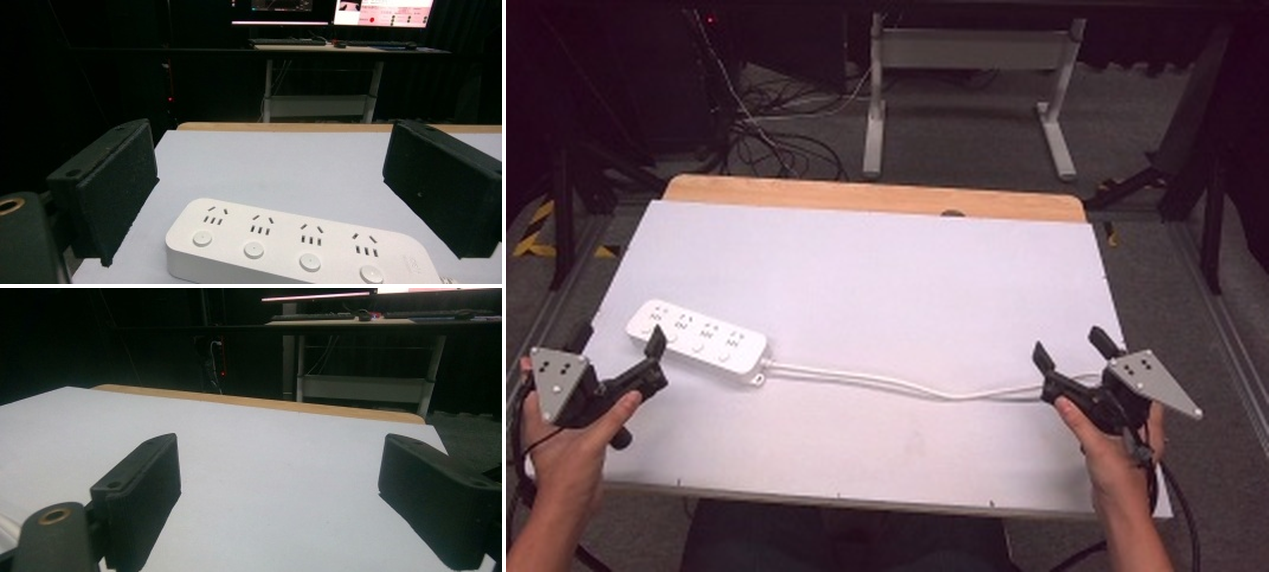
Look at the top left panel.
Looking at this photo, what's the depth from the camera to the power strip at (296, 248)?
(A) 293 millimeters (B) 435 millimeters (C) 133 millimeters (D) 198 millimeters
(D)
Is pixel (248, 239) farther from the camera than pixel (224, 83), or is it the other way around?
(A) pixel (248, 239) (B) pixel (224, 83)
(B)
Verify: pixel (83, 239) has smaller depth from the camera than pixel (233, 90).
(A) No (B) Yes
(B)
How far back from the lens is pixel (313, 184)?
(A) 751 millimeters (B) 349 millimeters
(B)
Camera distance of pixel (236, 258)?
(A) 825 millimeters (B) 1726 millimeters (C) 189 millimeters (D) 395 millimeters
(C)
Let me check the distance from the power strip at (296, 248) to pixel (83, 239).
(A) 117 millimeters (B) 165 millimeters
(B)
